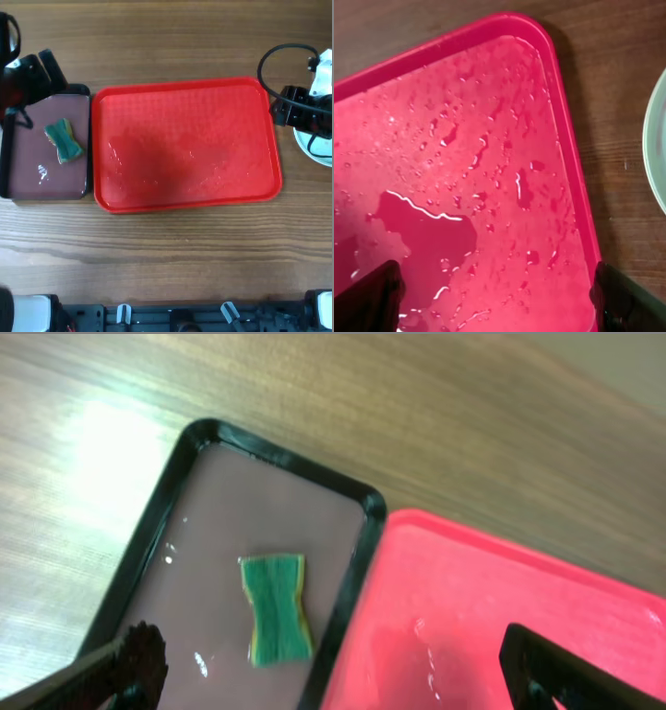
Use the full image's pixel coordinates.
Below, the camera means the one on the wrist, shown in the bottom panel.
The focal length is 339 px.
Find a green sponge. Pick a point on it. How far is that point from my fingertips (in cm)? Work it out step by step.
Where the fingertips would meet: at (331, 643), depth ≈ 9.5 cm
Green sponge: at (277, 608), depth ≈ 28.5 cm
Ahead = object depth - fingertip depth = 28.5 - 9.5 = 19.0 cm
Right of the fingertips ≈ -4.8 cm
Down from the fingertips ≈ 3.8 cm
Straight-line distance = √(ahead² + right² + down²) = √(19.0² + (-4.8)² + 3.8²) = 20.0 cm
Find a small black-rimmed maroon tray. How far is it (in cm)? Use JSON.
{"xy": [208, 500], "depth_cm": 30.6}
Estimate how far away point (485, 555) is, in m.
0.36
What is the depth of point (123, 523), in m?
0.29
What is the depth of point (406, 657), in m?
0.33
